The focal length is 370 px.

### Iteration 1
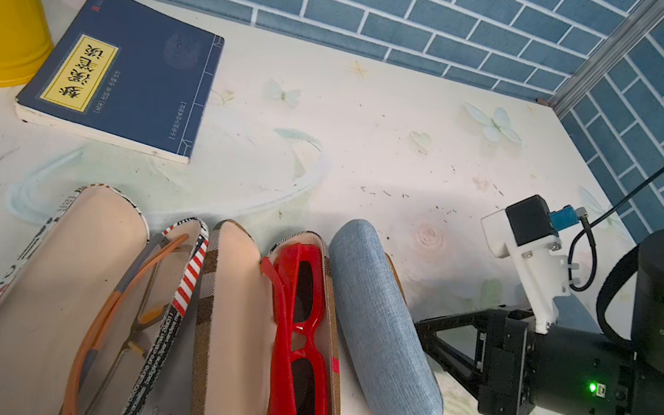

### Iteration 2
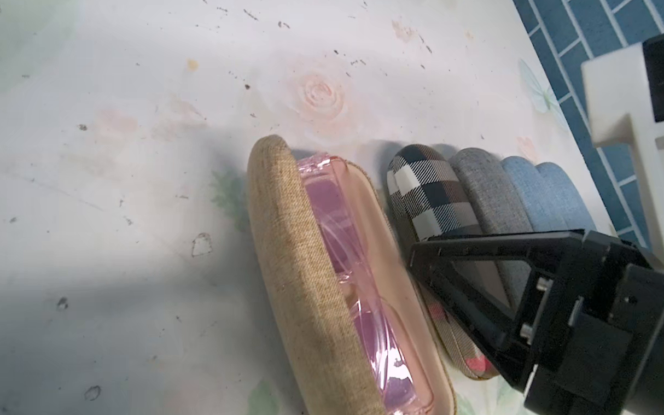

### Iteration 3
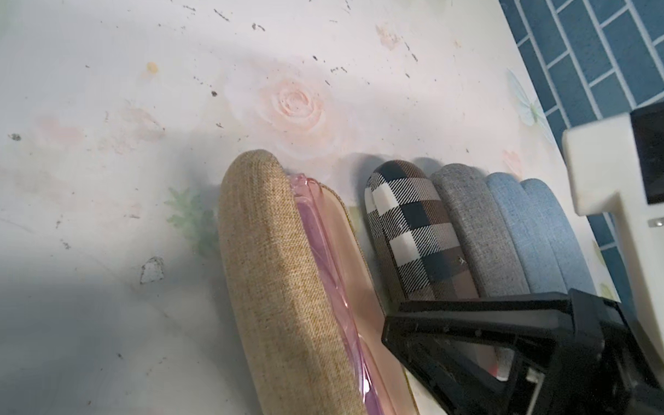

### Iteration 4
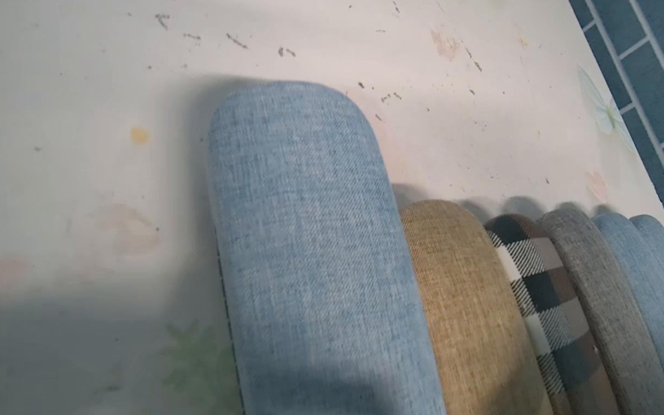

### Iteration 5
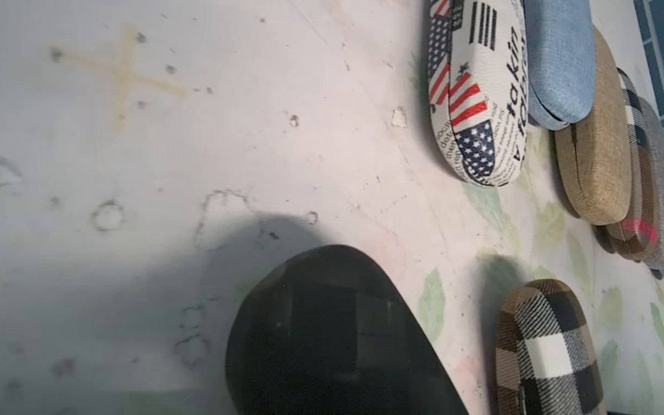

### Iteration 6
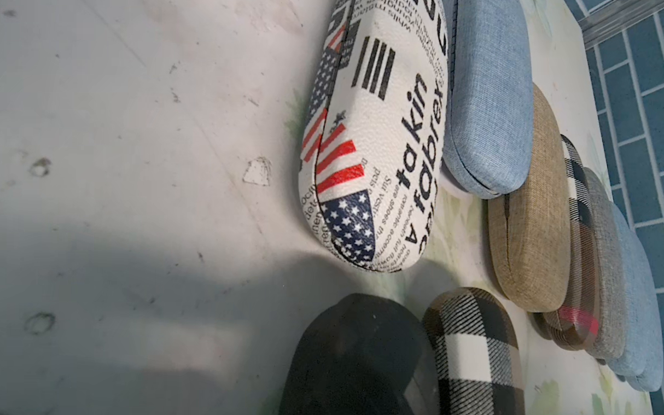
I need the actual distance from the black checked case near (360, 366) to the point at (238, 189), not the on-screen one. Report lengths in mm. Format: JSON {"estimate_mm": 68}
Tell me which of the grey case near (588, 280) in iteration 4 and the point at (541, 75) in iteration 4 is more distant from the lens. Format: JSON {"estimate": "point at (541, 75) in iteration 4"}
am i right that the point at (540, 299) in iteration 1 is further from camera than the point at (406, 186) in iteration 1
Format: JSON {"estimate": false}
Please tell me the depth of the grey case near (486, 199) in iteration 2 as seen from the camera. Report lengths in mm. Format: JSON {"estimate_mm": 274}
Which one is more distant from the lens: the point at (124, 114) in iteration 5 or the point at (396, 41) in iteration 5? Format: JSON {"estimate": "point at (396, 41) in iteration 5"}
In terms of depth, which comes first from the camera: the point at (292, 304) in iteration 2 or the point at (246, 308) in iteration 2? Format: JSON {"estimate": "point at (292, 304) in iteration 2"}
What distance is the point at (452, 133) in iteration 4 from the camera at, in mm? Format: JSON {"estimate_mm": 240}
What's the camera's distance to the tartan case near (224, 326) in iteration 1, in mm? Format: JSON {"estimate_mm": 244}
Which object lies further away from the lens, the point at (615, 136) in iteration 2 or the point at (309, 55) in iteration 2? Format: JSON {"estimate": "point at (309, 55) in iteration 2"}
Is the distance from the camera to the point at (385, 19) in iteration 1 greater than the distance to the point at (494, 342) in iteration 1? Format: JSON {"estimate": true}
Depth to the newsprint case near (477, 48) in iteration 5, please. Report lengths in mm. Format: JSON {"estimate_mm": 167}
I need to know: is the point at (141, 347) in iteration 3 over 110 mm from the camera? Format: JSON {"estimate": true}
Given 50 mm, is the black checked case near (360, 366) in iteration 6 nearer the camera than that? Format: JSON {"estimate": false}
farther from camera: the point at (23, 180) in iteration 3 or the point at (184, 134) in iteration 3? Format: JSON {"estimate": "point at (184, 134) in iteration 3"}
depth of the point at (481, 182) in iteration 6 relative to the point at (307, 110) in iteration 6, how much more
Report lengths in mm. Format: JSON {"estimate_mm": 40}
